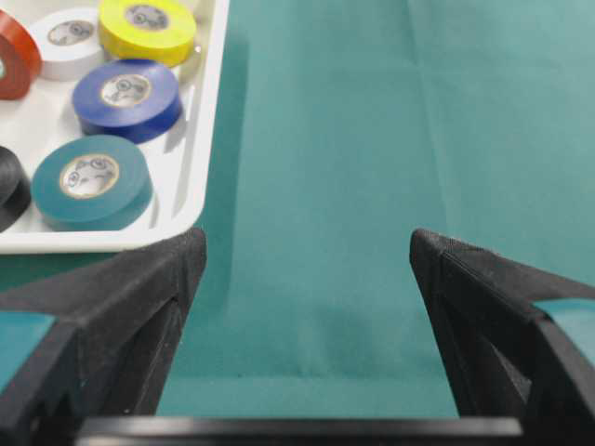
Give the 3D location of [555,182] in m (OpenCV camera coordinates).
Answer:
(0.175, -0.024, 0.385)

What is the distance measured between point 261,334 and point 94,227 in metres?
0.124

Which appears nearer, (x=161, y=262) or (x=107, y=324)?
(x=107, y=324)

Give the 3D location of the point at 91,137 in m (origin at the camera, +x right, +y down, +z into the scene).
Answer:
(-0.131, -0.054, 0.395)

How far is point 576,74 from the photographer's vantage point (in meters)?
0.453

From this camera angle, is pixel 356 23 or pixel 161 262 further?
pixel 356 23

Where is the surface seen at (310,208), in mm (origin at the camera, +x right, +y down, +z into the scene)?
(15, -7, 377)

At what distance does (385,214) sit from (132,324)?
26.7cm

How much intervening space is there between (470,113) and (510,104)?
0.033m

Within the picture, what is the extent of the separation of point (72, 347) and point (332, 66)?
403 mm

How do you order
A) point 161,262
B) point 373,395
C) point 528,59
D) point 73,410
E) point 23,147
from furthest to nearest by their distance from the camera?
point 528,59 > point 23,147 > point 373,395 > point 161,262 > point 73,410

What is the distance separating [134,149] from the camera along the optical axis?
15.27 inches

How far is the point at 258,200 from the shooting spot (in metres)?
0.382

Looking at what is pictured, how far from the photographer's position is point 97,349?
0.346ft

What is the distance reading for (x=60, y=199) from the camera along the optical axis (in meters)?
0.364

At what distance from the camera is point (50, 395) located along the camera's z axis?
9.1 cm

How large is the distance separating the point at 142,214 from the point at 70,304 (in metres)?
0.278

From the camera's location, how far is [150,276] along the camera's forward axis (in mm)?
130

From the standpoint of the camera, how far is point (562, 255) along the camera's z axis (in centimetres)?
34.9

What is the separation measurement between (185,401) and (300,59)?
0.942ft

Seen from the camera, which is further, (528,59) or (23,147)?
(528,59)

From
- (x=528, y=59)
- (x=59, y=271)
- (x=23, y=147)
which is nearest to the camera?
(x=59, y=271)

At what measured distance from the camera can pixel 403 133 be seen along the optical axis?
1.368 feet
